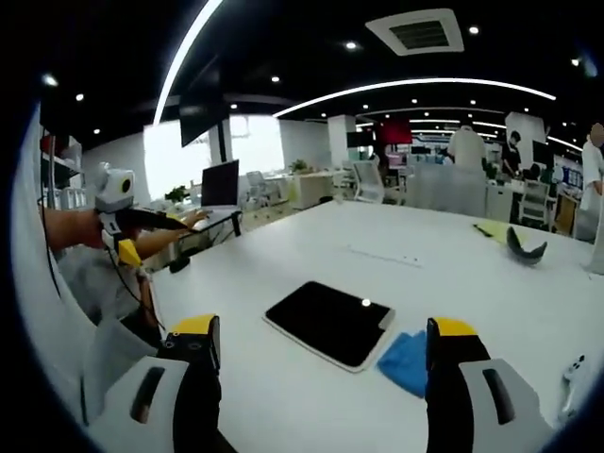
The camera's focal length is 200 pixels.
Does the spot at column 401, row 352 appear deeper in the image than the spot at column 388, row 297? (Y/N) N.
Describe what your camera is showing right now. My gripper is over a white table with a tablet and a blue cloth on it, in a busy office with chairs, screens and people in the background.
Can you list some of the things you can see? A tablet, a blue cloth, a white table, office chairs, monitors and people.
Which one's further back, the spot at column 260, row 222 or the cloth at pixel column 408, row 362? The spot at column 260, row 222.
Estimate the distance between the camera and the spot at column 383, row 274. [m] 0.49 m.
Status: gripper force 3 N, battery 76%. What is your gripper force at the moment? My gripper force is 3 N.
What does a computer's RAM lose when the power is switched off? The data stored in it.
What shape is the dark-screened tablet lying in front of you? It is a rectangle with rounded corners.
